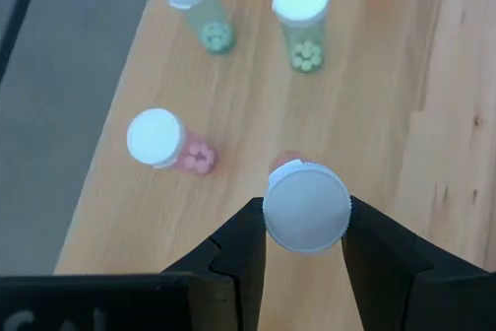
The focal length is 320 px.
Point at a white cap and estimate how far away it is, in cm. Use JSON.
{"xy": [306, 204], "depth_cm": 9.1}
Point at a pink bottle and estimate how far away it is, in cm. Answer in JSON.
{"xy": [166, 147], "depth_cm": 14.3}
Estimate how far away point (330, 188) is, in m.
0.091
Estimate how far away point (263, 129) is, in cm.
20.2
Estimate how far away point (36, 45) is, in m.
1.432
